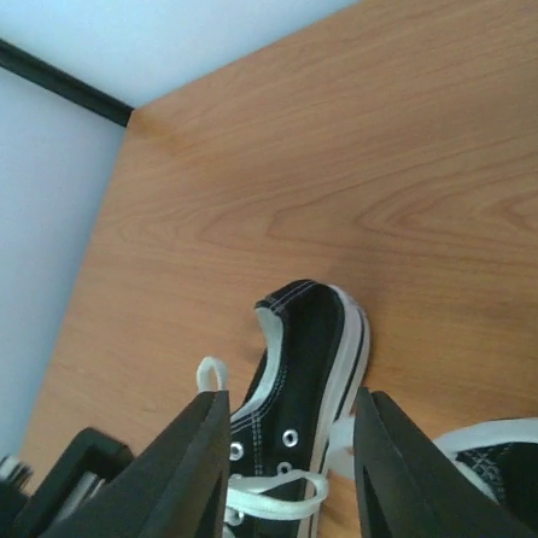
Give the sideways direction in the photo in which the white sole at (351, 360) must be moved to align with the gripper. left
Does a 11 cm forward stroke of the gripper leave the fingertips short of the white sole at (351, 360)? Answer yes or no. yes
Assess: does a 7 cm forward motion of the gripper leave the fingertips short of the metal eyelet at (290, 436)? Answer yes or no. yes
